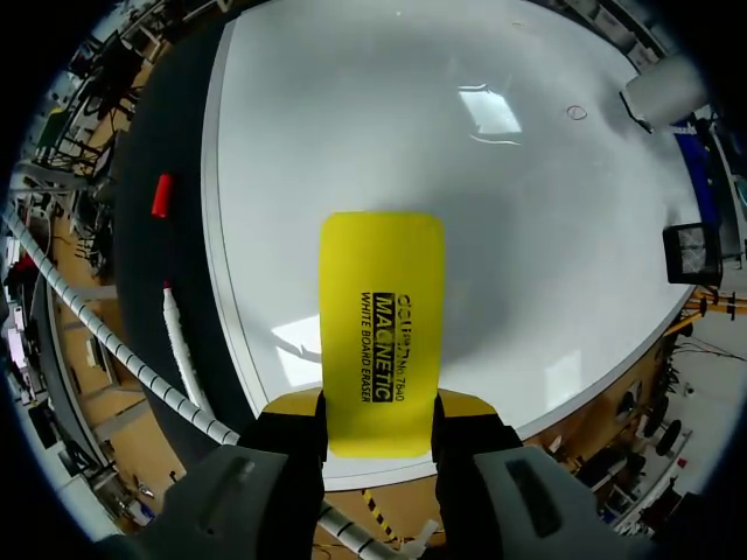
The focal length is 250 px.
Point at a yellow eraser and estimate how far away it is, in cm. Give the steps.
Position in the image: (382, 259)
Endpoints: (321, 334), (440, 334)
Size in pixels = 440 - 321 = 119 px
Real size ≈ 4.3 cm
Depth = focal length * real size / size in pixels = 250 * 4.3 / 119 = 9.0 cm
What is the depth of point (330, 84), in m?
0.143
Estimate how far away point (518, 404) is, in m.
0.149
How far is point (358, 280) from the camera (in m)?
0.085
